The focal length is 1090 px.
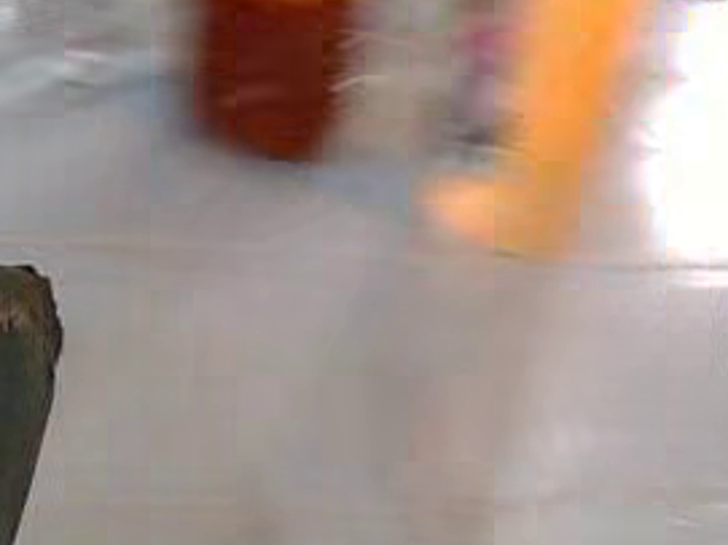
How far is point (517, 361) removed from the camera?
261mm

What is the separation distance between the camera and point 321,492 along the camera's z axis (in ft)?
0.680

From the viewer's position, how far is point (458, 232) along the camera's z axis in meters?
0.307

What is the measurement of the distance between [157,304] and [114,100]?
0.119 m

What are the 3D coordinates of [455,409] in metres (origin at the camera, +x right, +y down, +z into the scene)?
(0.020, 0.030, 0.239)

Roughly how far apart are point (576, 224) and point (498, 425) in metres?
0.105

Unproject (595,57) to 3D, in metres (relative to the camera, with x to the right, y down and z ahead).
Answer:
(0.064, -0.060, 0.304)

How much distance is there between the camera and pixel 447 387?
0.246 metres

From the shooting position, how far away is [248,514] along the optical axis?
0.198m

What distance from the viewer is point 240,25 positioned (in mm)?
347

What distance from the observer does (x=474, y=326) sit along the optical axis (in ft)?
0.892

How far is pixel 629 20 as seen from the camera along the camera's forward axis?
0.302 m

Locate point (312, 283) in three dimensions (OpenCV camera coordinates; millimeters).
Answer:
(-13, 3, 277)

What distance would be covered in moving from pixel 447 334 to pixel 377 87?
0.461 feet

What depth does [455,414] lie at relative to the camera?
23.7cm
